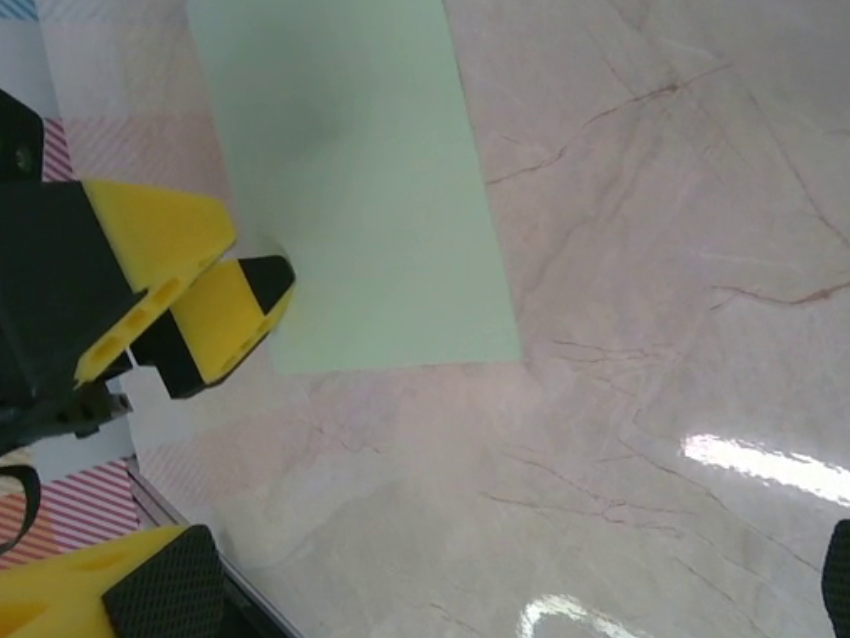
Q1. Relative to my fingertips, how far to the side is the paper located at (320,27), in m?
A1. 0.072 to the left

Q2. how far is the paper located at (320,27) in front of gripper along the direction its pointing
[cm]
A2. 19.3

